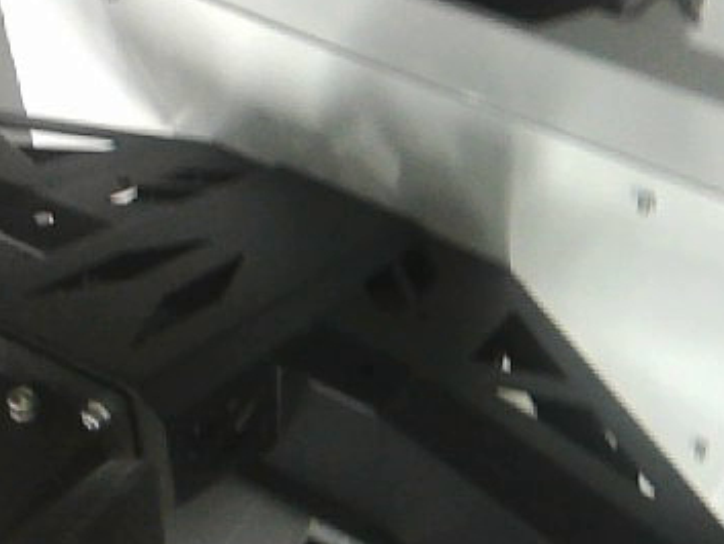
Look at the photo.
Query: Estimate depth: the surface at (458, 471). (in centimetres) No need to be exact.
Result: around 34 cm
Query: Can you tell how far the surface at (224, 528) is from the camera? (in centimetres) No need to be exact.
Result: around 42 cm
Query: I need the actual distance from the surface at (286, 210) to the surface at (458, 471), not the on-screen one. (in centimetres) No need to be exact.
Result: around 17 cm
Query: From this vantage point, how far off is the surface at (419, 196)? (in centimetres) No need to be exact.
Result: around 49 cm
Query: What's the camera's distance to the surface at (286, 210)? (in centimetres) No need to be exact.
Result: around 47 cm
Query: How far from the camera would you say the surface at (142, 198) is? (in centimetres) No need to be exact.
Result: around 46 cm
Query: What depth would a depth sensor at the camera report for the surface at (339, 259)? (in centimetres) No need to be exact.
Result: around 44 cm
